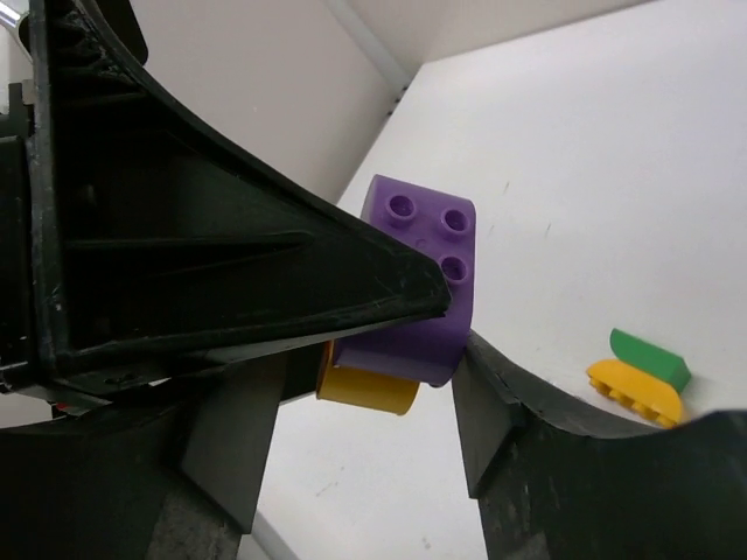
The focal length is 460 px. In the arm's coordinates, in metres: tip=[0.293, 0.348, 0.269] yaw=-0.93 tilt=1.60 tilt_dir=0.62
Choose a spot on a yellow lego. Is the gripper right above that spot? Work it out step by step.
Yellow lego: pixel (623, 384)
Spot straight below the gripper: (365, 335)
Error right in the picture ≈ 0.037 m
Error up in the picture ≈ 0.065 m, after correcting for the viewing angle (in raw pixels, the point is below the landing spot)
Picture right, in the arm's axes = (cos(yaw), sin(yaw)) = (cos(-0.93), sin(-0.93)) = (0.598, -0.802)
Picture up, in the arm's axes = (-sin(yaw), cos(yaw)) = (0.802, 0.598)
Move = error right · picture right + error up · picture up = 0.037 · (0.598, -0.802) + 0.065 · (0.802, 0.598) = (0.074, 0.009) m
Target = tip + move = (0.293, 0.348) + (0.074, 0.009) = (0.367, 0.357) m
Distance to move = √(0.074² + 0.009²) = 0.075 m
Lined up (within 0.02 m)? 0.075 ≥ 0.02, so no
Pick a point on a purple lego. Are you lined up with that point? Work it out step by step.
Purple lego: pixel (432, 221)
Spot straight below the gripper: (365, 335)
Error right in the picture ≈ 0.037 m
Error up in the picture ≈ 0.018 m
Picture right, in the arm's axes = (cos(yaw), sin(yaw)) = (cos(-0.93), sin(-0.93)) = (0.598, -0.802)
Picture up, in the arm's axes = (-sin(yaw), cos(yaw)) = (0.802, 0.598)
Move = error right · picture right + error up · picture up = 0.037 · (0.598, -0.802) + 0.018 · (0.802, 0.598) = (0.037, -0.019) m
Target = tip + move = (0.293, 0.348) + (0.037, -0.019) = (0.330, 0.329) m
Distance to move = √(0.037² + (-0.019)²) = 0.042 m
Lined up (within 0.02 m)? 0.042 ≥ 0.02, so no
